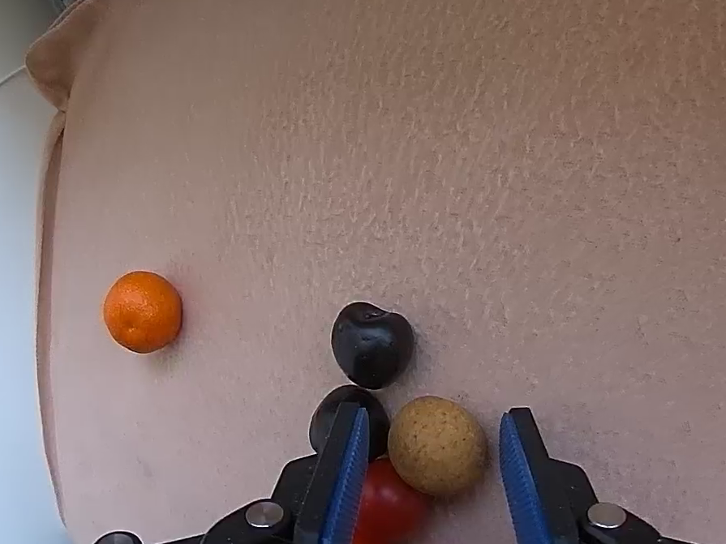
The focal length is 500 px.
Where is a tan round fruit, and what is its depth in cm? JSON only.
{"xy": [438, 445], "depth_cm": 11.8}
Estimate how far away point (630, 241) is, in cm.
11.1
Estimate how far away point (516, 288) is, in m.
0.13
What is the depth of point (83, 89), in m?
0.27
